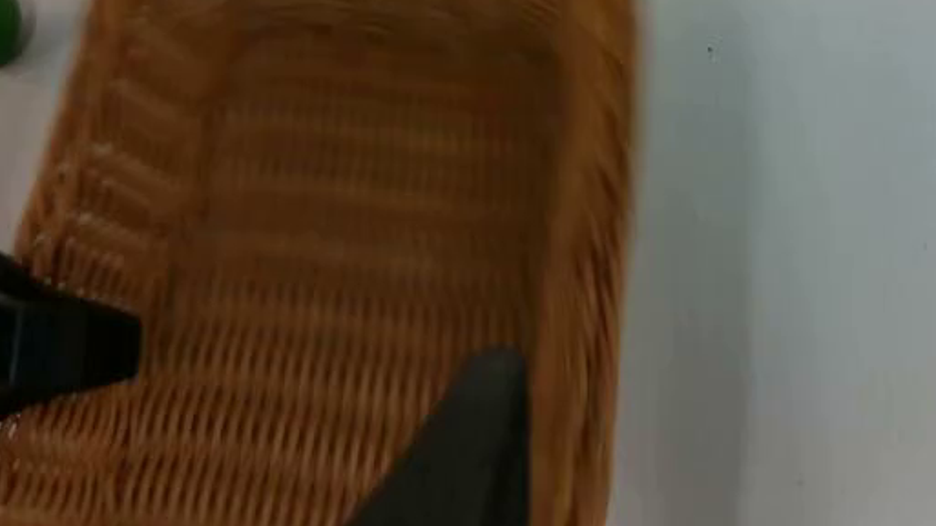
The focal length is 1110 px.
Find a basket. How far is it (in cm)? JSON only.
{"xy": [340, 156], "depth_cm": 44.3}
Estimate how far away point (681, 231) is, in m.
0.429
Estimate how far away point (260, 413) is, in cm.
39.7
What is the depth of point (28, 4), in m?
0.485
